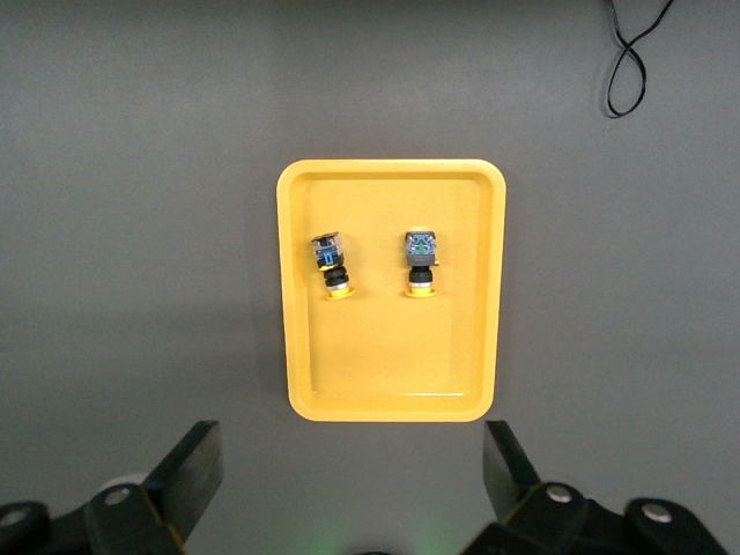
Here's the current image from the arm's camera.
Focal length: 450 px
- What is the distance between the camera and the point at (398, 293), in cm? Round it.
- 57 cm
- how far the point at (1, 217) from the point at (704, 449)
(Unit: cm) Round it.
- 98 cm
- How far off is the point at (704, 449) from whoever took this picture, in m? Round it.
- 0.61 m
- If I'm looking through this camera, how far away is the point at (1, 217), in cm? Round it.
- 57 cm
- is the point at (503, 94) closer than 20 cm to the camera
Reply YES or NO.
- NO
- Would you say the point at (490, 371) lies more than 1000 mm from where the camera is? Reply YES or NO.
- NO
